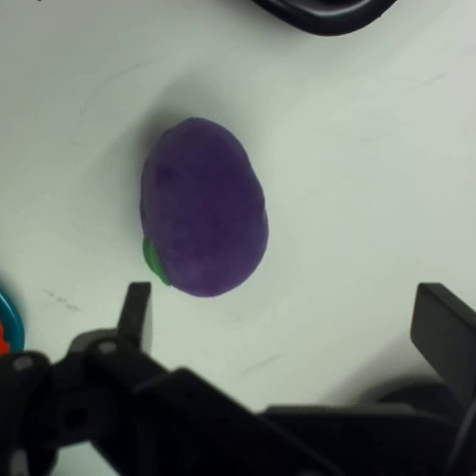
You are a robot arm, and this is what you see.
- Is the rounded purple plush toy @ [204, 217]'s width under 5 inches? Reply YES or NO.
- YES
